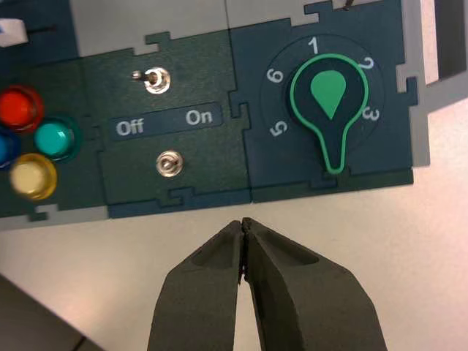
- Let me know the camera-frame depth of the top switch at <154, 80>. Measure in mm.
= 195
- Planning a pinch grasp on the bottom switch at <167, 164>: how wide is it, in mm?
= 18
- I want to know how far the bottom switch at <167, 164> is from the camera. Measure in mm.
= 202
